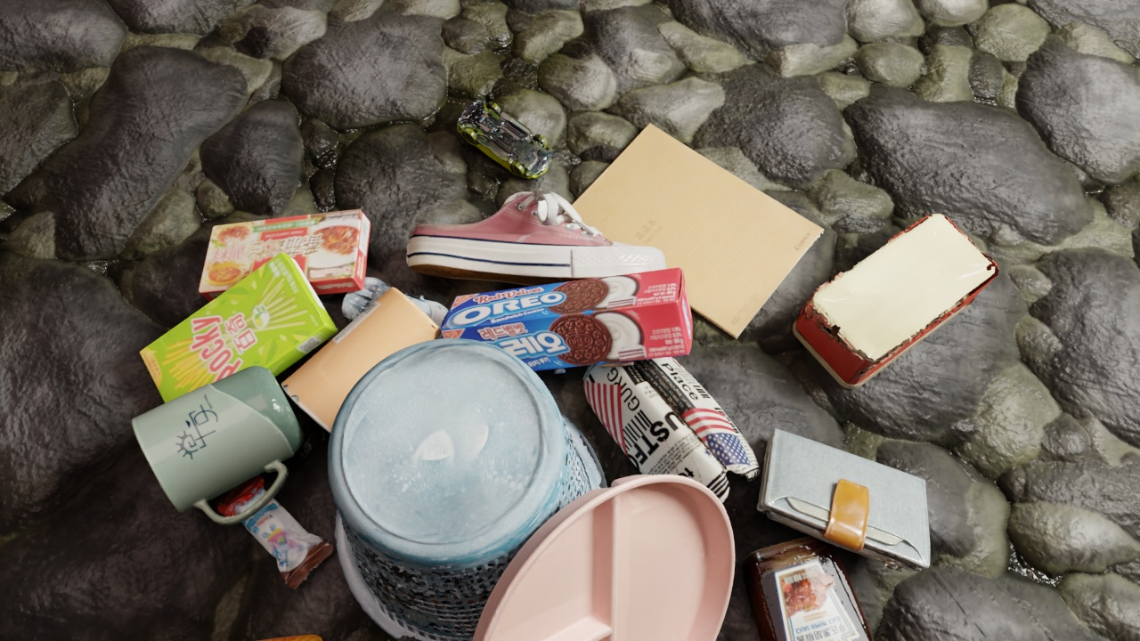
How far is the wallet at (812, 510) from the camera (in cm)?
65.2
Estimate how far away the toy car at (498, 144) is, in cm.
83.7
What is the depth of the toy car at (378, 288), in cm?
74.8
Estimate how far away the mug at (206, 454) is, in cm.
64.9
